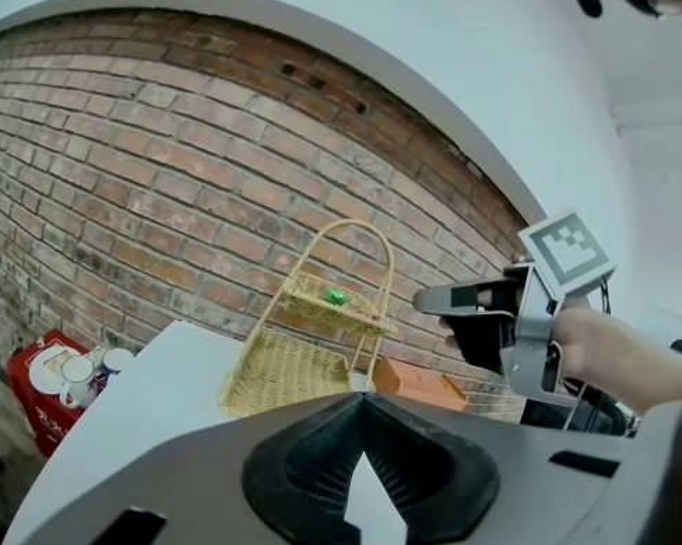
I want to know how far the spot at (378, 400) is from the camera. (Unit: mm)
The camera is 93 mm from the spot at (378, 400).
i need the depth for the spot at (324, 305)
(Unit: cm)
I'd say 24.3 cm.
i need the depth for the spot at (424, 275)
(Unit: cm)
The depth is 55.8 cm.
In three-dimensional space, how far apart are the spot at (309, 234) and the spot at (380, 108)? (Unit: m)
Looks like 0.362 m.
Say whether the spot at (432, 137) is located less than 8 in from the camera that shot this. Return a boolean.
false
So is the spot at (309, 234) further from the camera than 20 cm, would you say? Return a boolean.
true
